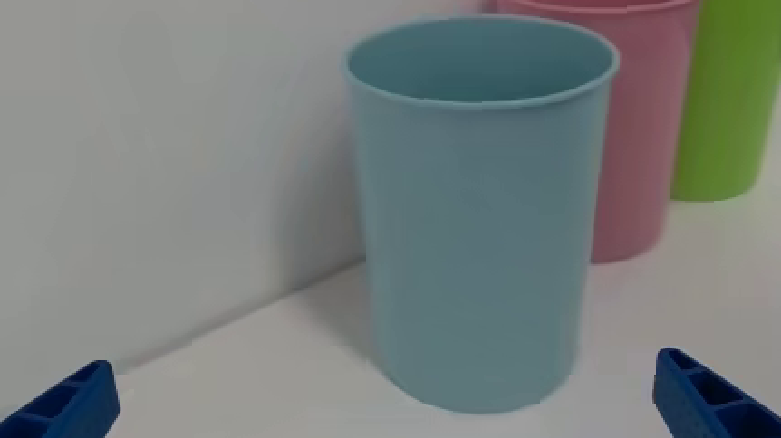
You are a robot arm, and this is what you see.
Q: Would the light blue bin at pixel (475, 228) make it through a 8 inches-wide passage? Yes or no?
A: yes
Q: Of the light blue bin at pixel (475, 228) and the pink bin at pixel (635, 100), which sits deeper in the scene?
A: the pink bin
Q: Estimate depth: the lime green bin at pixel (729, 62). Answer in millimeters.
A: approx. 608 millimeters
